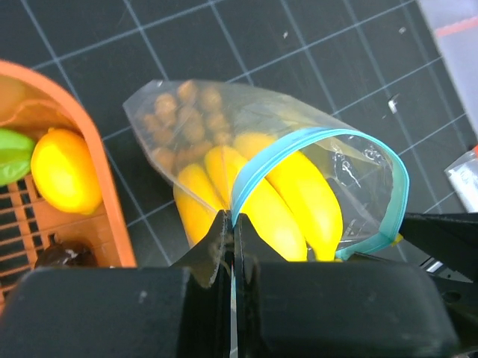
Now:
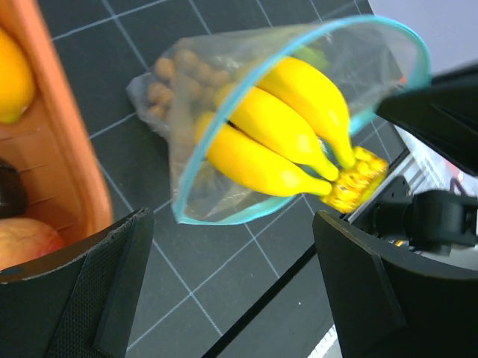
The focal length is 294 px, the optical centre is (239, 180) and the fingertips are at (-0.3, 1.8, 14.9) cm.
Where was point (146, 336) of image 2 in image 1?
out of view
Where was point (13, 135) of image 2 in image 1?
[89, 217]
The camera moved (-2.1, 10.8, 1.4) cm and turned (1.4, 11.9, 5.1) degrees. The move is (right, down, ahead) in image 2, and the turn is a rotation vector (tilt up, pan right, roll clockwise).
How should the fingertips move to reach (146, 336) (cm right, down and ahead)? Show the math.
In image 1: out of view, so can't triangulate
Estimated depth ≈ 32.8 cm
Right of the camera ≈ -10.5 cm
Down from the camera ≈ 17.6 cm
Offset = (right, down, depth) - fingertips = (-10.5, 17.6, 32.8) - (-0.3, 1.8, 14.9) = (-10.2, 15.8, 17.9) cm
Between the fingers? no
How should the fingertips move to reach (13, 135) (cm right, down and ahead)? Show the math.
In image 1: (89, 217)
Lens distortion: small
Corrected for the turn = (89, 217) rotated by (-1.4, -11.9, -5.1) degrees = (6, 248)
Disparity in y = 248 - 135 = 113 px
Pixels from centre = 248 - 180 = 68 px
Depth = (focal length · move down - pixels from centre · move ahead) / disparity = (294 · 10.8 - 68 · 1.4) / 113 = (3175.2 - 95.2) / 113 = 3080 / 113 = 27.3 cm
Right of the camera ≈ -21.4 cm
Down from the camera ≈ -4.3 cm
Offset = (right, down, depth) - fingertips = (-21.4, -4.3, 27.3) - (-0.3, 1.8, 14.9) = (-21.1, -6.1, 12.4) cm
Between the fingers? no
